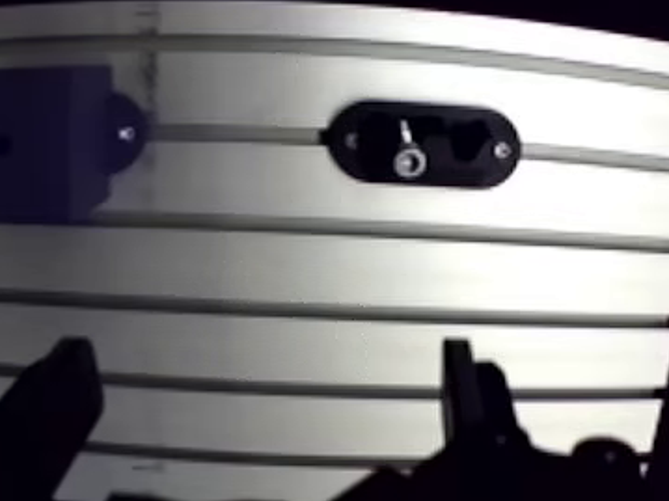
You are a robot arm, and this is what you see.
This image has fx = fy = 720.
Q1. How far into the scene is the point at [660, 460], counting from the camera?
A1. Approximately 60.1 in.

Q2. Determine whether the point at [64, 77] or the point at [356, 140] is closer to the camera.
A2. The point at [64, 77].

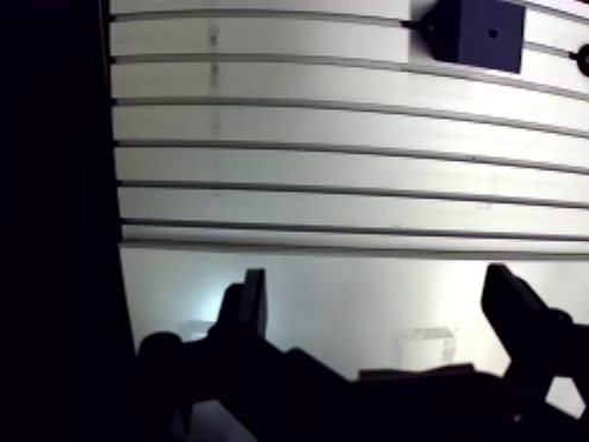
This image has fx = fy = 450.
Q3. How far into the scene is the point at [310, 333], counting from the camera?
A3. Approximately 23.5 in.

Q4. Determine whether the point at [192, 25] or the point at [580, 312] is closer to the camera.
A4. The point at [192, 25].

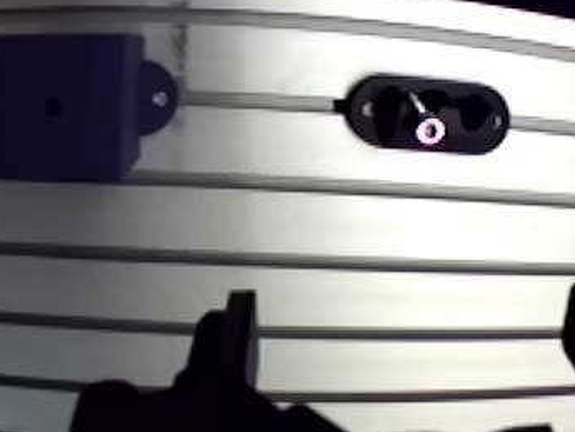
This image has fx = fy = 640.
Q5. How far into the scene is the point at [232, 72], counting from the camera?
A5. Approximately 14.9 in.

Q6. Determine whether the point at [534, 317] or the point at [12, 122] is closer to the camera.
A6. The point at [12, 122].

